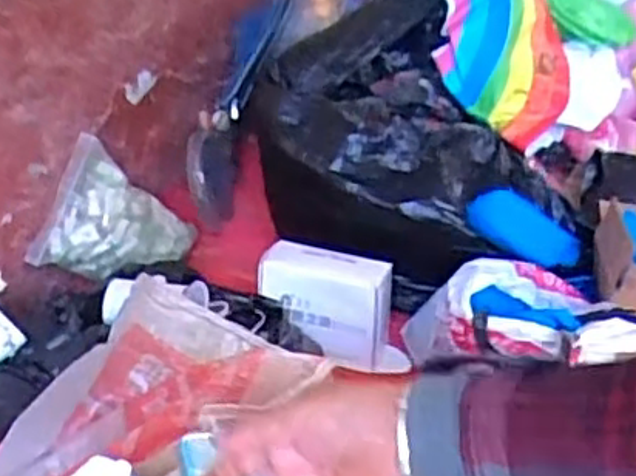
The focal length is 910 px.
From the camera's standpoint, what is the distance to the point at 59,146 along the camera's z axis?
1411 millimetres

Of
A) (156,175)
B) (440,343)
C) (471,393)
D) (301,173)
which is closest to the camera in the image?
(471,393)

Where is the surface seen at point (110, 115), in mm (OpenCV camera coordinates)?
(-356, -211, 1539)

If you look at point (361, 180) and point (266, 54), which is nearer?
point (361, 180)

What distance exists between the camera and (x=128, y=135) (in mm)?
1592

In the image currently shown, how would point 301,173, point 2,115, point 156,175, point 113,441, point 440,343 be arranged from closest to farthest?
1. point 113,441
2. point 440,343
3. point 2,115
4. point 301,173
5. point 156,175

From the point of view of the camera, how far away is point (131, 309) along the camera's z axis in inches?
43.07

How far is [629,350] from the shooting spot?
1.167 m

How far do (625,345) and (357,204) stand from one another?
1.432 ft

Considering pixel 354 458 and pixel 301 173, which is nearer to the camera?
pixel 354 458

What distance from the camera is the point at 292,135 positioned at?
1.400 m

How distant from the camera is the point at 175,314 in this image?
3.669 ft

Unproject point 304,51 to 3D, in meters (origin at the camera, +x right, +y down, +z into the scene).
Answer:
(-0.022, -0.308, 1.490)

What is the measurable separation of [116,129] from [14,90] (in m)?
0.268

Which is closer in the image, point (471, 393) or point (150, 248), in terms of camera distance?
point (471, 393)

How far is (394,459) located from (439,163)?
95.3 cm

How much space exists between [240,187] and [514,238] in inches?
23.12

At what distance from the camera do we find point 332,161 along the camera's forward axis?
1381mm

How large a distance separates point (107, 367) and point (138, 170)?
2.152 ft

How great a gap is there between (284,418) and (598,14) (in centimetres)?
152.6

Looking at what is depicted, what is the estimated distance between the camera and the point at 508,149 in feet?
4.734

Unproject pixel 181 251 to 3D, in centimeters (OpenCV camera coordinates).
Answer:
(-23.9, 2.3, 157.5)

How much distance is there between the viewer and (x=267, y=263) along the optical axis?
4.263 ft
